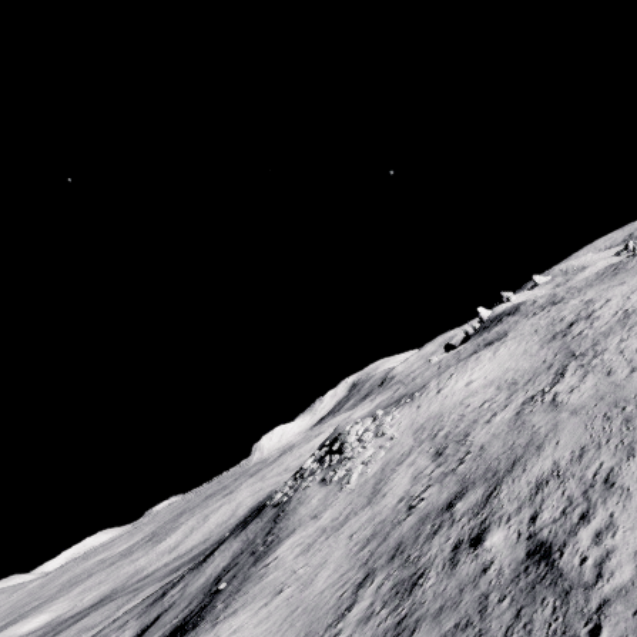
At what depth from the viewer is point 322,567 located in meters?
23.6

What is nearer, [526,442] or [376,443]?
[526,442]

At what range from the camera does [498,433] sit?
81.3ft

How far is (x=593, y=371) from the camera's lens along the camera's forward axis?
2422 cm

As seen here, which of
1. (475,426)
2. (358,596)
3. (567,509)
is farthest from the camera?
(475,426)

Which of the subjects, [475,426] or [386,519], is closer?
[386,519]

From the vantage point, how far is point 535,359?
3220 centimetres

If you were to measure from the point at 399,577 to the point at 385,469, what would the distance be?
43.5ft

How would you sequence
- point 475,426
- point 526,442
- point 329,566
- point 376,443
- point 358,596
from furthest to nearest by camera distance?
point 376,443 > point 475,426 > point 329,566 > point 526,442 > point 358,596

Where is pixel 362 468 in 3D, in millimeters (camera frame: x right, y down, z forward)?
(3491, 11299, 33968)

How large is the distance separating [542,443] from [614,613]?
35.7ft

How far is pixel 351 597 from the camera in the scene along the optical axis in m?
19.1

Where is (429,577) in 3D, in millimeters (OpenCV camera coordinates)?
(4254, 9798, 16737)

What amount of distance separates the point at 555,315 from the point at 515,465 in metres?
26.8

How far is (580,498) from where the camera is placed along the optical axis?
1522 cm

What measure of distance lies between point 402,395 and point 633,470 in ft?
112

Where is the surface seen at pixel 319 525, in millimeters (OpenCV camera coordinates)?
(267, 13530, 29821)

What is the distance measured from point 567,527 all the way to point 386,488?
14636 mm

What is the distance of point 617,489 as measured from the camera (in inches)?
566

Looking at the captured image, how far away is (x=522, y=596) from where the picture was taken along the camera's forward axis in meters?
12.9

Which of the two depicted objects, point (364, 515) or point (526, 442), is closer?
point (526, 442)

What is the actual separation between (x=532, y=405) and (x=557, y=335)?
1189cm

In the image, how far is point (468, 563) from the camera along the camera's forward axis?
631 inches
